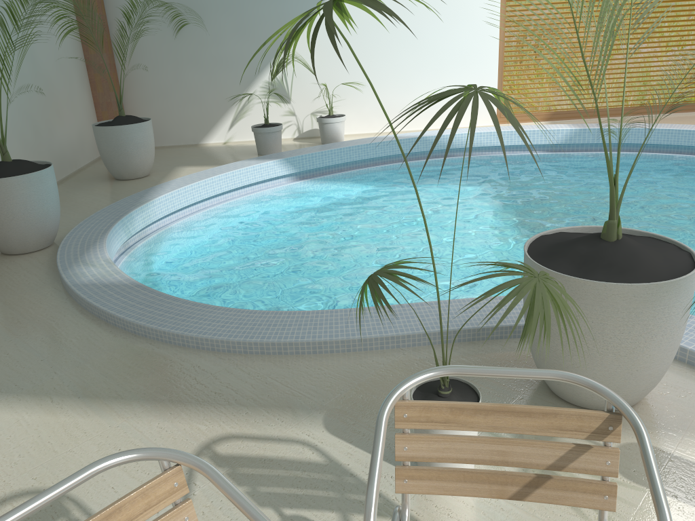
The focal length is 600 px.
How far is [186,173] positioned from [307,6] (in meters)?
2.99

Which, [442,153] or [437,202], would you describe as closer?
[437,202]

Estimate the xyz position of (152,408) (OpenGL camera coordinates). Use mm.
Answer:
(-884, -669, -2728)

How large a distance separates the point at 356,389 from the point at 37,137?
219 inches

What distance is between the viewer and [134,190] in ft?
21.4

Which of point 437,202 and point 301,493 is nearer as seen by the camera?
point 301,493

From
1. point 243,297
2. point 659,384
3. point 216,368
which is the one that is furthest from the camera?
point 243,297

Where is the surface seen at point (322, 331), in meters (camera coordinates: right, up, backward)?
(-0.13, -0.37, -3.15)

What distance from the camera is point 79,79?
25.9 ft

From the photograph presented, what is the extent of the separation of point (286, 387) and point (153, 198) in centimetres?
365

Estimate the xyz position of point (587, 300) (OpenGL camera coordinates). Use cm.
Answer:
(89, -15, -224)

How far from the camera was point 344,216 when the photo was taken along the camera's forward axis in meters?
6.12

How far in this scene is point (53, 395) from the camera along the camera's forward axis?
2868 millimetres

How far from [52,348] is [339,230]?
296 cm

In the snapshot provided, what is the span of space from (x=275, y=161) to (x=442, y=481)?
606cm

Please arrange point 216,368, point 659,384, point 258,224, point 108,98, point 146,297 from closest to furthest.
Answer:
1. point 659,384
2. point 216,368
3. point 146,297
4. point 258,224
5. point 108,98

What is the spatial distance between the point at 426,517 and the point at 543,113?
815 centimetres

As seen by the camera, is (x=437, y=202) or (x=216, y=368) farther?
(x=437, y=202)

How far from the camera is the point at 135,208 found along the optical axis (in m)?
5.57

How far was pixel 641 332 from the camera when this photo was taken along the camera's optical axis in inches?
88.0

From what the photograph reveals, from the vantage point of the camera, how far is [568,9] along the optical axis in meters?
14.9

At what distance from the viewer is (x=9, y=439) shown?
8.45 ft

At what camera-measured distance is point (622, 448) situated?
230 centimetres
